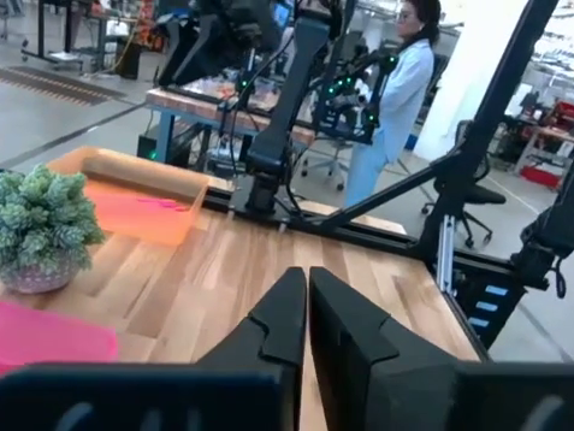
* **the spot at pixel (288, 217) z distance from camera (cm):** 81
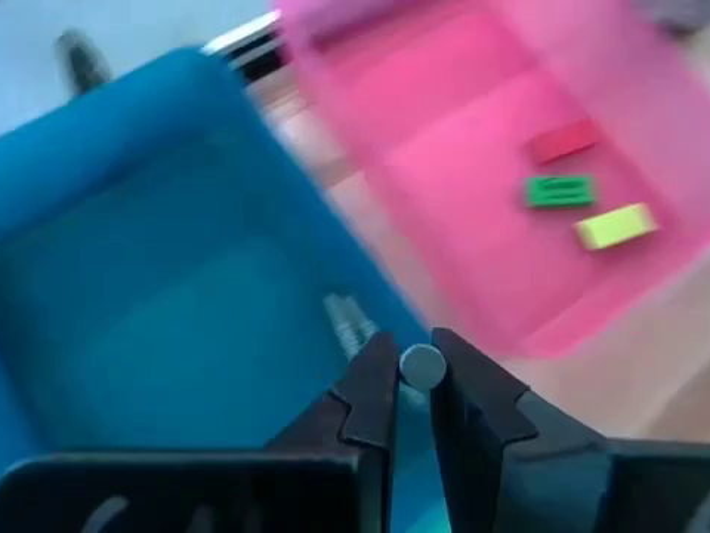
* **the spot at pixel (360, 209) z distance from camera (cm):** 31
